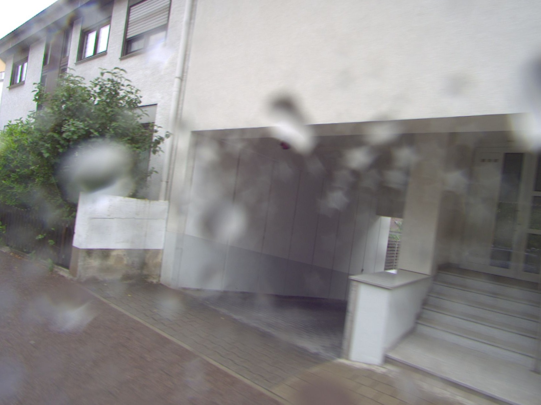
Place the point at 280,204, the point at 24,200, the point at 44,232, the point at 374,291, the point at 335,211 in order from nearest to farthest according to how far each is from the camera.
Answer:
1. the point at 44,232
2. the point at 24,200
3. the point at 280,204
4. the point at 335,211
5. the point at 374,291

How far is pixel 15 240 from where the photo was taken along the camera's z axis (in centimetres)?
638

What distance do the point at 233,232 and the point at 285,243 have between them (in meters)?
2.03

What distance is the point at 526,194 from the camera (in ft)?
19.9

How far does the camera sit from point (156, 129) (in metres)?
6.77

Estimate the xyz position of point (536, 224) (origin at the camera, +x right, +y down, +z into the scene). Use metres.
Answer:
(4.75, 0.38, 5.94)

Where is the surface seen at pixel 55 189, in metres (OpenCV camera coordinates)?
(-3.70, -0.21, 5.77)

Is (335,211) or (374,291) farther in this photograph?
(374,291)

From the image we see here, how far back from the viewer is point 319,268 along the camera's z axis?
34.4 feet

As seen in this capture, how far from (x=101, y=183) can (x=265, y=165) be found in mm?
3640

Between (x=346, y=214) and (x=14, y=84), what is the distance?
13.7 m

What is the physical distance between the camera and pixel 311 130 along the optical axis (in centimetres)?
485

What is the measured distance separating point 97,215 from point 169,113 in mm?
2436

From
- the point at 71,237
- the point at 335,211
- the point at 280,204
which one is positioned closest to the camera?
the point at 71,237

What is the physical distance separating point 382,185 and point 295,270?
6407mm

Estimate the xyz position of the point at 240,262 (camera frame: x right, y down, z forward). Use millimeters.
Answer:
(-670, 1298, 7496)

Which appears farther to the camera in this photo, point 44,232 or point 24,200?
point 24,200

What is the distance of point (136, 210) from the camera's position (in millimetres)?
5756

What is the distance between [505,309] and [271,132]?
4.24 m

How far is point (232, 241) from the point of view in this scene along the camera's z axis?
727 centimetres

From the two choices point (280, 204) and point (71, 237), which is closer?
point (71, 237)

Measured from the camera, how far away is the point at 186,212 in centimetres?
619

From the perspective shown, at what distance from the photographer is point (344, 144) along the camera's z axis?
27.1 feet
